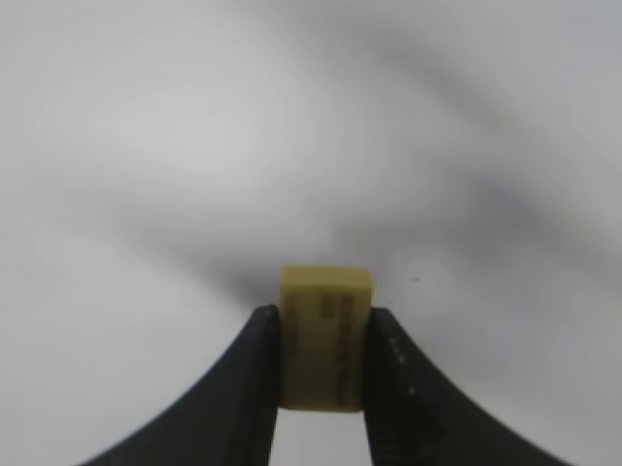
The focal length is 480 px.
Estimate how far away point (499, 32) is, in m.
0.132
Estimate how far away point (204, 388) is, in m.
0.082
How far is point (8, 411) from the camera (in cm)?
17.4
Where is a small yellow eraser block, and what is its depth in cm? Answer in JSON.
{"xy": [325, 310], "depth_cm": 10.4}
